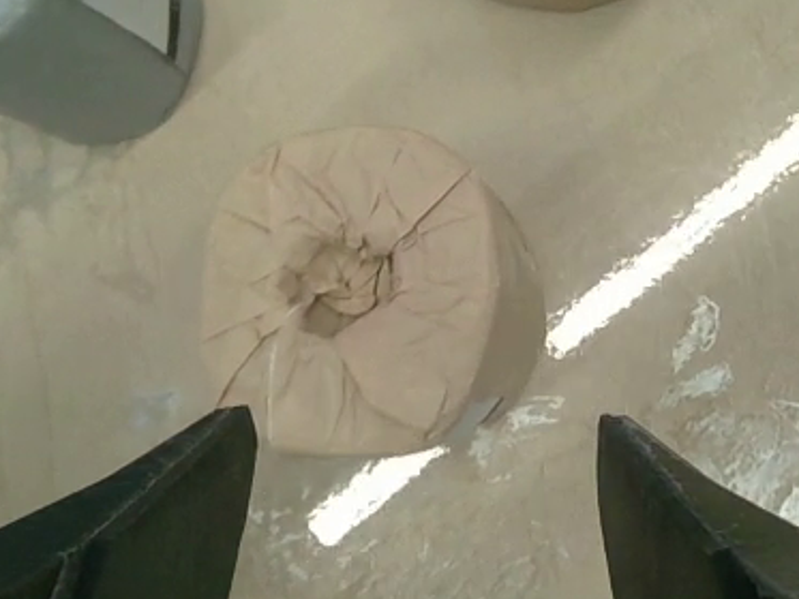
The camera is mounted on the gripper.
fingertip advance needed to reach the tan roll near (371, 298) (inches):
3.5
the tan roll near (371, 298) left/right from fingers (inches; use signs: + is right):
-0.8
